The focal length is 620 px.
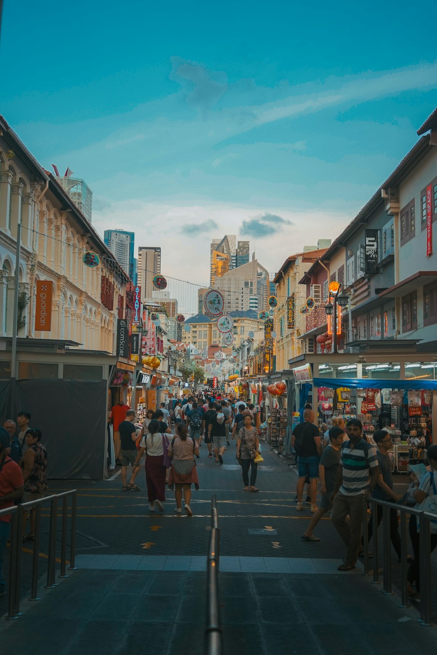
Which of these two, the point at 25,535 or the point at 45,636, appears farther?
the point at 25,535

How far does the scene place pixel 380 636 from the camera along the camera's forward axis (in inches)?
215

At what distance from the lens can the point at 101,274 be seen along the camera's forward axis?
38.6m

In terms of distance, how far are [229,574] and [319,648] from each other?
2410 millimetres

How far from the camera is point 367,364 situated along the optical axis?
17812 millimetres

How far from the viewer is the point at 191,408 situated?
23.5m

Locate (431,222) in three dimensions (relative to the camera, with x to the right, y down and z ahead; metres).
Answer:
(7.09, -3.50, 20.64)

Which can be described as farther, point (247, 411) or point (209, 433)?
point (209, 433)

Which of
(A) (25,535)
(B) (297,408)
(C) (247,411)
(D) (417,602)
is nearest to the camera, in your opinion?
(D) (417,602)

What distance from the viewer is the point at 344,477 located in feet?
26.9

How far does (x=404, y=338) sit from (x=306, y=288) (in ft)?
73.1

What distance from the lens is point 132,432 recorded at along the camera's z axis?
1411 cm

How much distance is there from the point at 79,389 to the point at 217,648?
13155mm

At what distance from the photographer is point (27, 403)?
51.8 feet

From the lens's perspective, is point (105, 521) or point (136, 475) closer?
point (105, 521)

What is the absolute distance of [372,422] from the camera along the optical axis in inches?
656

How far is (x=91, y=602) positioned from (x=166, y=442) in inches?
222

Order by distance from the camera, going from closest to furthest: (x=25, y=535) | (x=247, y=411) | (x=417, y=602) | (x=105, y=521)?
(x=417, y=602)
(x=25, y=535)
(x=105, y=521)
(x=247, y=411)

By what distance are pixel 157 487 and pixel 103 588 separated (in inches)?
194

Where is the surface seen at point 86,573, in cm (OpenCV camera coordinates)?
(-158, 294, 741)

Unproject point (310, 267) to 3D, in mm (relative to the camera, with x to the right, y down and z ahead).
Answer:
(6752, -4464, 45750)

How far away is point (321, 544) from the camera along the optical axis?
30.7 feet

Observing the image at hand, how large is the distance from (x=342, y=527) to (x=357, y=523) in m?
0.40
